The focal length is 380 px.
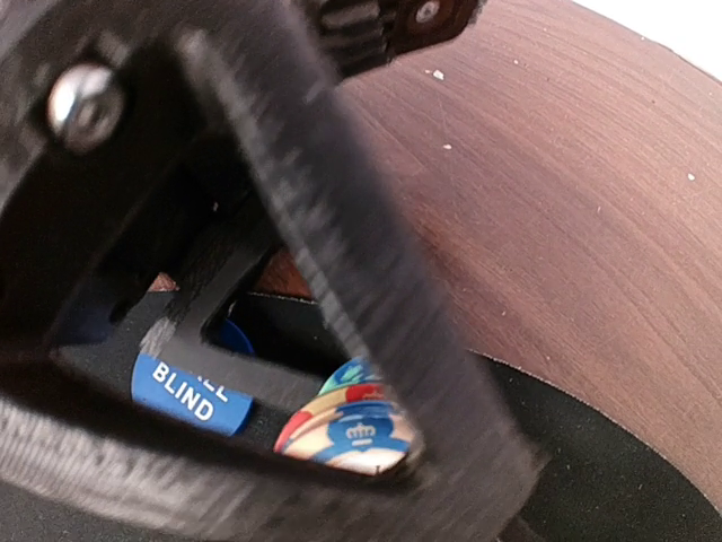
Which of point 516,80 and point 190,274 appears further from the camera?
point 516,80

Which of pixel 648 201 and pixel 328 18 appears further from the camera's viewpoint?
pixel 648 201

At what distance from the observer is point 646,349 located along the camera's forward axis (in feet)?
0.340

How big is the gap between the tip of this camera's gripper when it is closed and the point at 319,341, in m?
0.043

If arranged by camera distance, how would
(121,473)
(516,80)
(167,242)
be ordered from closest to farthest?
(121,473), (167,242), (516,80)

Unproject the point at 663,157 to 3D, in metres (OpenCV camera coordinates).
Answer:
(0.143, -0.053, 0.140)

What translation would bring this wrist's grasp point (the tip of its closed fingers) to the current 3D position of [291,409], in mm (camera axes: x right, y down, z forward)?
(-21, -17, 4)

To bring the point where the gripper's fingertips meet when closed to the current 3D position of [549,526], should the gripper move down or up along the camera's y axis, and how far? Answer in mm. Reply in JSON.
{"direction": "down", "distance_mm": 18}

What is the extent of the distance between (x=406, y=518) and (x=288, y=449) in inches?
1.32

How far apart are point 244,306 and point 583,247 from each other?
122 mm

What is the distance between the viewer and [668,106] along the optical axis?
0.157 m

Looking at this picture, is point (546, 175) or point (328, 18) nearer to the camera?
point (328, 18)

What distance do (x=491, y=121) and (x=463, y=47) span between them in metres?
0.068

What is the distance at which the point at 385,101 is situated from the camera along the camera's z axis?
0.172 meters

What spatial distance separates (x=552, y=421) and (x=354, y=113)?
0.150 metres

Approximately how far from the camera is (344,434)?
60 millimetres

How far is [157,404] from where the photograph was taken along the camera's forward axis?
108 mm

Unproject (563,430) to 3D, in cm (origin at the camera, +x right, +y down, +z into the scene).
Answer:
(5.8, 4.7, 9.5)

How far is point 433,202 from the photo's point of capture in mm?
140

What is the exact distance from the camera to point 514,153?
0.148m

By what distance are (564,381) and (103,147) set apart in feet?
0.403

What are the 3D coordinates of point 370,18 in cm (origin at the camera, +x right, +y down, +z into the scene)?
(0.1, -5.8, 7.6)

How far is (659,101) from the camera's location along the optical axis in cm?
16.0

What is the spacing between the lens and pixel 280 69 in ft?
0.098

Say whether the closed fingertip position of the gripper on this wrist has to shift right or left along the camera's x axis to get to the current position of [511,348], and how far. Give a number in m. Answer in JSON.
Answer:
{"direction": "right", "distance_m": 0.043}

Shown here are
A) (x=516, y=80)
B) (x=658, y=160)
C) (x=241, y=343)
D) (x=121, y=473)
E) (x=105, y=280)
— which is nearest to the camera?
(x=121, y=473)

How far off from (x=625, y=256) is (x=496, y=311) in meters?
0.058
